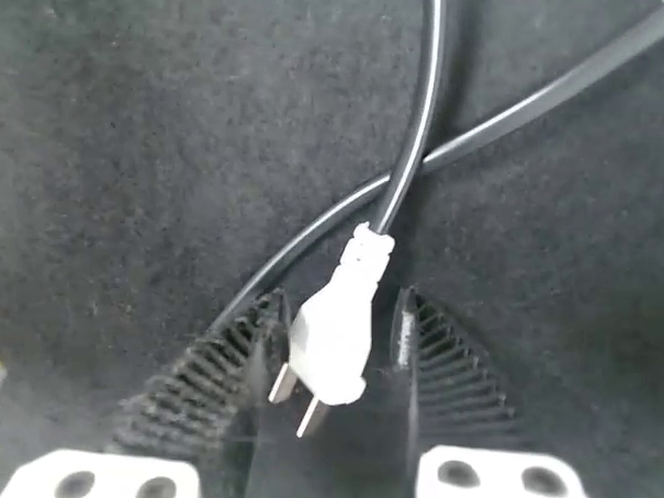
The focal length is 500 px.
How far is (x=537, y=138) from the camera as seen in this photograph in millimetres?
108

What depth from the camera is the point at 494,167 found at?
0.112 meters

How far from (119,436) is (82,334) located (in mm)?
69

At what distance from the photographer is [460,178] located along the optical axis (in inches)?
4.46

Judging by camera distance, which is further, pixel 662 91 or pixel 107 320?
pixel 107 320

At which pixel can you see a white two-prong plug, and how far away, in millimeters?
(332, 336), 112 millimeters

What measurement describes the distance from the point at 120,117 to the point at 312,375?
7.7cm

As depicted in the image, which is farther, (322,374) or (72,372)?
(72,372)

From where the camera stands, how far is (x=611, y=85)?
10.3cm

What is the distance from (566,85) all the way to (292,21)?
58mm

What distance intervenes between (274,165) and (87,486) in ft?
0.245

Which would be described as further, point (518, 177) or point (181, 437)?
point (518, 177)

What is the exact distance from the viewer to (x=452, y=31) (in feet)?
0.343

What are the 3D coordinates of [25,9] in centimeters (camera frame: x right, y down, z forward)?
(-7.2, -5.7, 11.6)

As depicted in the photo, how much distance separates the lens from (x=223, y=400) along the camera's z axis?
0.093m

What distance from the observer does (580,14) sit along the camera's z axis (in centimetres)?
10.0

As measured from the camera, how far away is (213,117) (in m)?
0.118

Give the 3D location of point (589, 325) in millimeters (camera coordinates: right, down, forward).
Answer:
(61, 18, 119)
